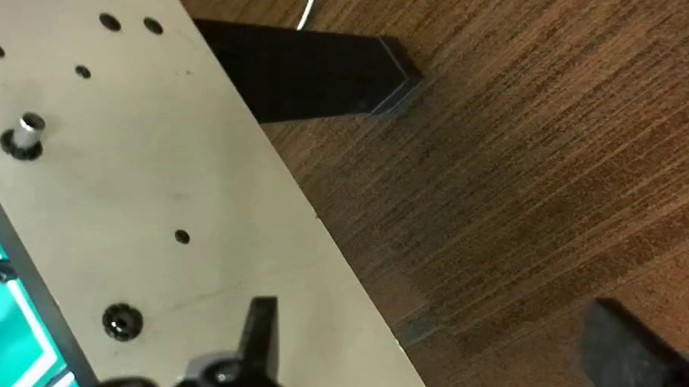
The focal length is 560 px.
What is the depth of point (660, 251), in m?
0.865
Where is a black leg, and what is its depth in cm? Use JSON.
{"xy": [317, 70], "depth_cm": 81.7}
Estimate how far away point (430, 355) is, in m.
1.137
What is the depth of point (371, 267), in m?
1.168
